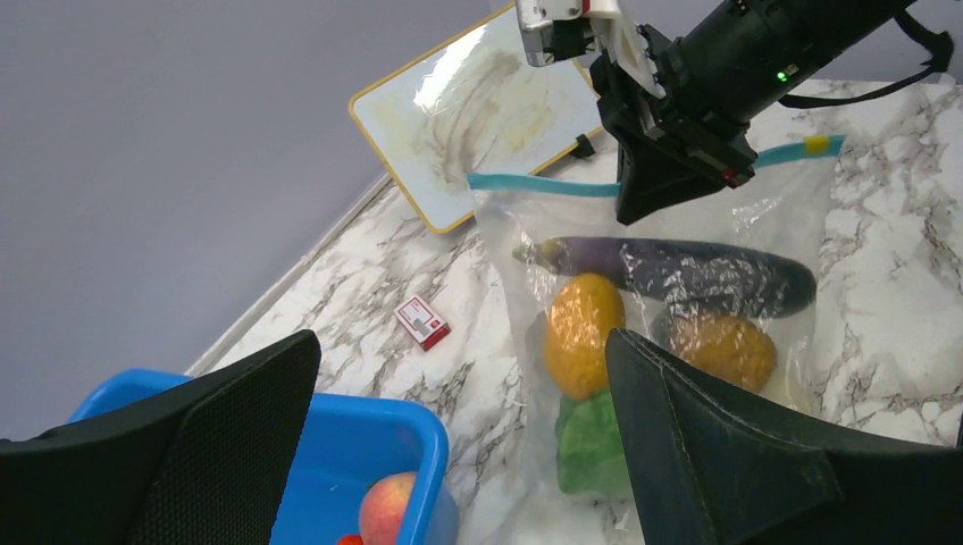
How far the fingers are from the small red-and-white box at 419,318?
[a] 0.419 m
[b] 0.252 m
Answer:
[a] 0.419 m
The purple eggplant at 720,277 — left of the gripper or not?
[a] Yes
[b] No
Answer:
[b] No
Range to the purple eggplant at 720,277?
[a] 0.350 m
[b] 0.666 m
Answer:
[a] 0.350 m
